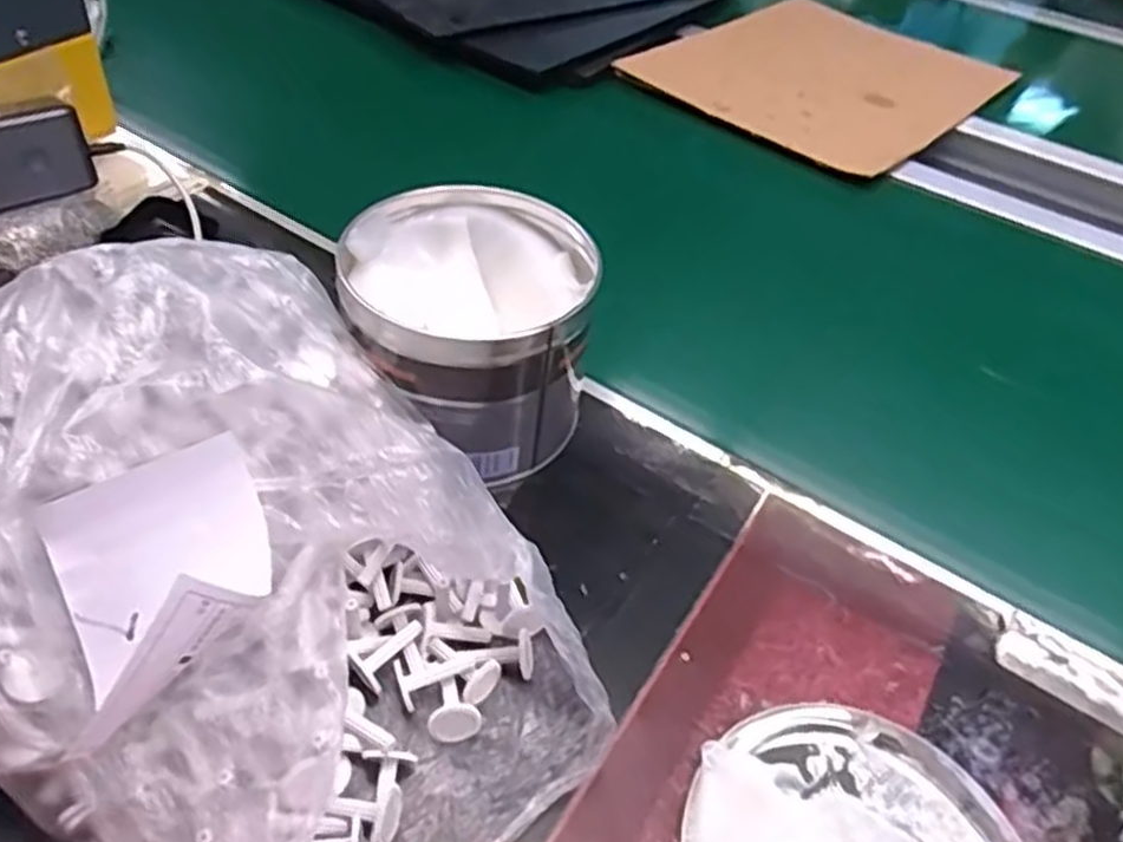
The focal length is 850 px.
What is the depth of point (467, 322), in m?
0.396
